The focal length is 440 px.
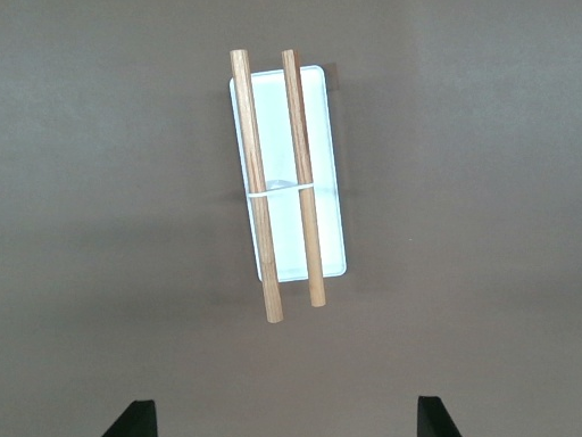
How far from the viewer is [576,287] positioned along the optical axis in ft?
1.65

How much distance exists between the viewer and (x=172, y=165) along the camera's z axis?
0.52 m

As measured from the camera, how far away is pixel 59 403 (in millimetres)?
576

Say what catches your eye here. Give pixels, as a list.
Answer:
- rack [302, 221]

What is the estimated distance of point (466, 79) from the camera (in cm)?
48.1

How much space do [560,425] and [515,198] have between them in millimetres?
303

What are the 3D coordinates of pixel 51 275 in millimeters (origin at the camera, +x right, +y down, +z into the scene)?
(-292, 71, 551)

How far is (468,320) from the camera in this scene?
52.0cm

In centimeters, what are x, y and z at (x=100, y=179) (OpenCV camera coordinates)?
(-22.1, -4.5, 52.9)

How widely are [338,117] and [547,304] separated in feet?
1.10

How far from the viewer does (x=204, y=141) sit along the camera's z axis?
51.3cm

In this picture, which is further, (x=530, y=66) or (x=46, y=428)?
(x=46, y=428)

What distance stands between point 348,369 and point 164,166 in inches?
13.02

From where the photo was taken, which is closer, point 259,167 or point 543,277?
point 259,167

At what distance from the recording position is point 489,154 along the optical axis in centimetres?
49.0

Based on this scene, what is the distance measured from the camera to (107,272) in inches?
21.46

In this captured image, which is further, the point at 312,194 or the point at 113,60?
the point at 113,60

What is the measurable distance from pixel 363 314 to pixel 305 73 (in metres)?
0.29
